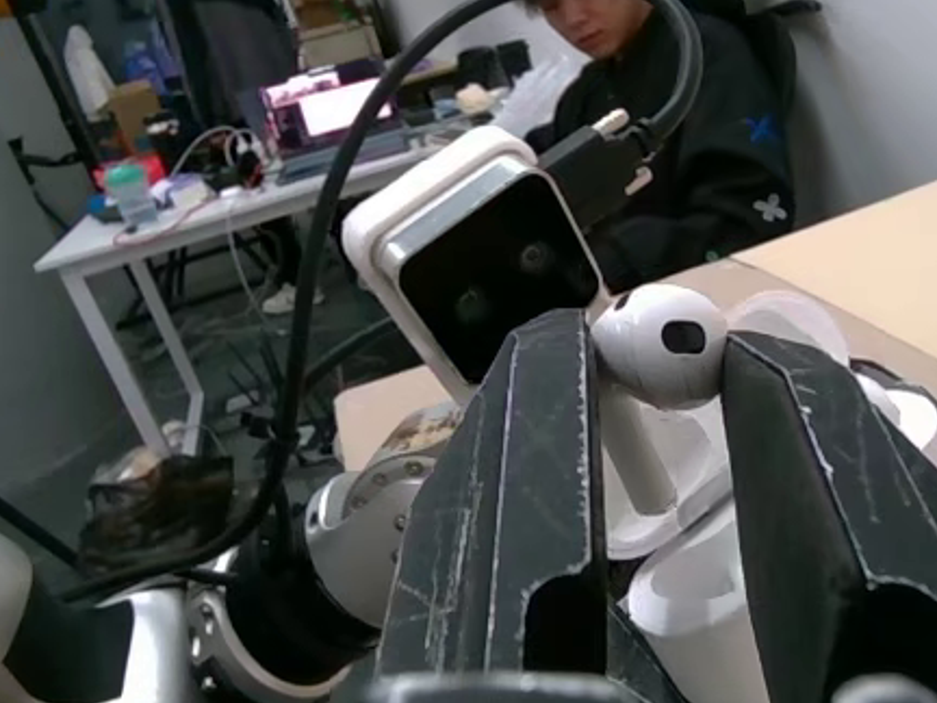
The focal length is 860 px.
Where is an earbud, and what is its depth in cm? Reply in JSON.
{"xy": [662, 333], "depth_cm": 9.8}
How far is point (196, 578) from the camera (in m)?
0.304
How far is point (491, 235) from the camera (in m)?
0.188
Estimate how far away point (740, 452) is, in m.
0.091
